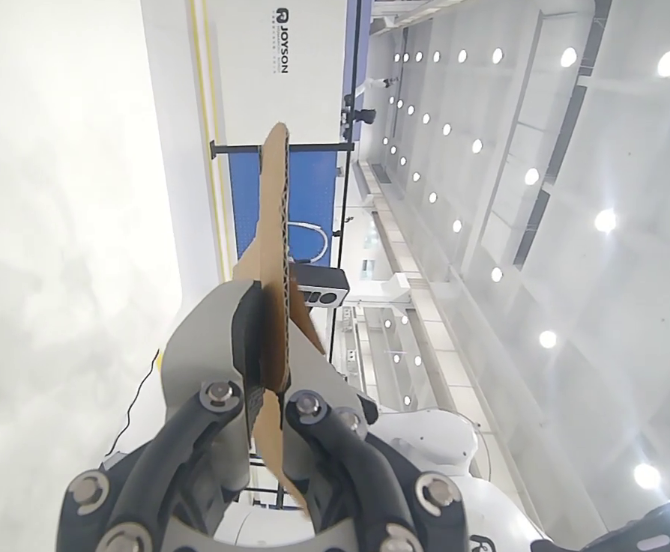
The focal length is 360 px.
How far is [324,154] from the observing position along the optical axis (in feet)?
10.152

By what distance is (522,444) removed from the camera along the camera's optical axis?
488.7cm

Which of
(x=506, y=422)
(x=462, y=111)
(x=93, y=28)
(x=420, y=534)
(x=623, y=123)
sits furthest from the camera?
(x=462, y=111)

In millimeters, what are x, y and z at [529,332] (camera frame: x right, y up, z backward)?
(2606, -770, -5272)

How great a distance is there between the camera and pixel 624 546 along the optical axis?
0.461 meters

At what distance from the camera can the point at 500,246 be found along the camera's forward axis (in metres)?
5.970

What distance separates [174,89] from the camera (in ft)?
7.111

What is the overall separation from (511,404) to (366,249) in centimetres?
368.5

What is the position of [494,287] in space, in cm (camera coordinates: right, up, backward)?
(242.3, -18.9, -601.9)

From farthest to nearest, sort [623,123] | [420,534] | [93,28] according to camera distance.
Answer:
[623,123] → [93,28] → [420,534]

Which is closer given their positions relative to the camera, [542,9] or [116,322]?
[116,322]

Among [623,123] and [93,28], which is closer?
[93,28]

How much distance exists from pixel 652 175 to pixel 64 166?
514.9cm

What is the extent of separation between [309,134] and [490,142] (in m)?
4.134

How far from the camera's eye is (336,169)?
124.31 inches

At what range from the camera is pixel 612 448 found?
3.915 m

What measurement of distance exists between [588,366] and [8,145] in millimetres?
5306

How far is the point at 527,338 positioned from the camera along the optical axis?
17.281 feet

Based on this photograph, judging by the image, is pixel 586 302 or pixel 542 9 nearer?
pixel 586 302

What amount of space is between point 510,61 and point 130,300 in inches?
265.20

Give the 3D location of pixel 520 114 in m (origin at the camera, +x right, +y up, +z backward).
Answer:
(2.568, 2.253, -5.668)

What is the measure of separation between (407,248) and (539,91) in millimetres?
3392

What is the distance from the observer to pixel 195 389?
0.089m
